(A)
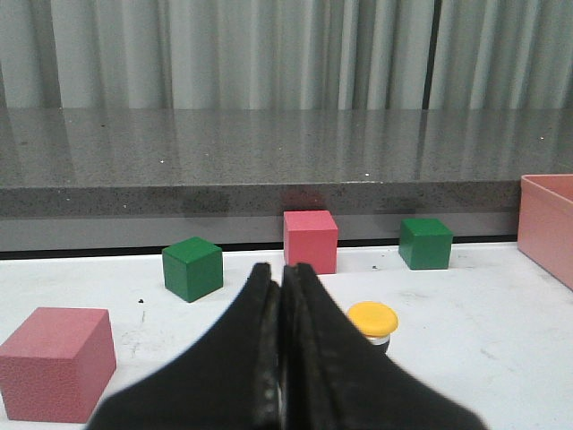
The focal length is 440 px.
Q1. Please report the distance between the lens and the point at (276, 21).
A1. 43.5 in

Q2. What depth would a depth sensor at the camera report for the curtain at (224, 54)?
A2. 44.6 in

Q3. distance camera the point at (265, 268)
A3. 4.5 in

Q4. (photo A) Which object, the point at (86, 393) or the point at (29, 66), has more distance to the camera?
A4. The point at (29, 66)

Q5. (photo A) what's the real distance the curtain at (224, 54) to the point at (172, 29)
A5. 5.4 in

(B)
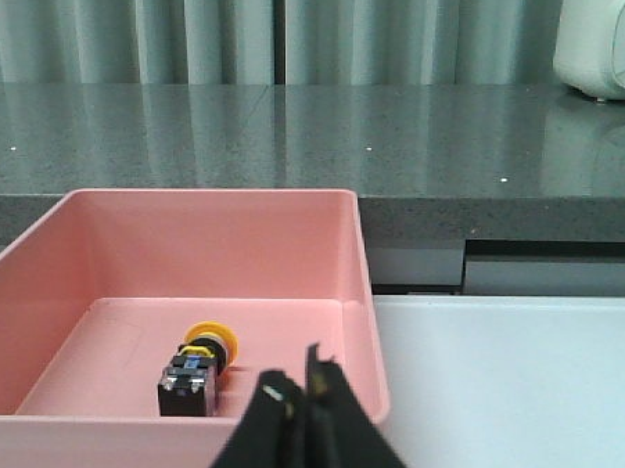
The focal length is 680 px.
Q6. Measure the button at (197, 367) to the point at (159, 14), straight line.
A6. 34.3 in

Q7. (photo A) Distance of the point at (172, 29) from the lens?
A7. 42.6 in

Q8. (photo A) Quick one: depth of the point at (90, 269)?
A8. 21.3 in

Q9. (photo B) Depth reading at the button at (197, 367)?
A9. 16.7 in

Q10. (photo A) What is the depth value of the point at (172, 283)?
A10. 19.2 in

